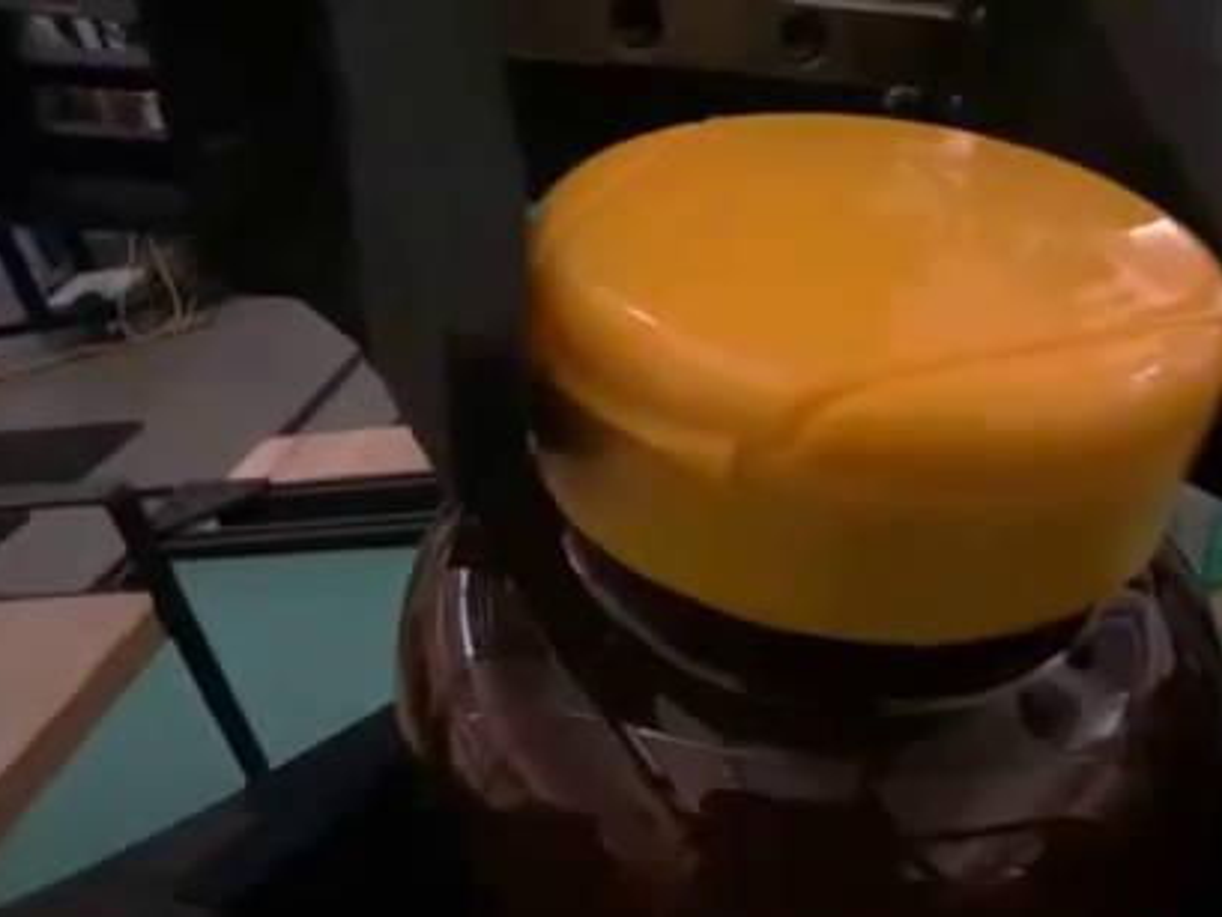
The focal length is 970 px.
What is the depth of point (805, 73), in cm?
12.5
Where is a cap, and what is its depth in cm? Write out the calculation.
Location: (888, 333)
Edges: (531, 327), (1204, 431)
Span in pixels = √((1204 - 531)² + (431 - 327)²) = 681 px
True span ≈ 3.6 cm
Depth = focal length · true span / span in pixels = 970 · 3.6 / 681 = 5.1 cm
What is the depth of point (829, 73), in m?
0.125
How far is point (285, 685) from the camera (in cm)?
45.7
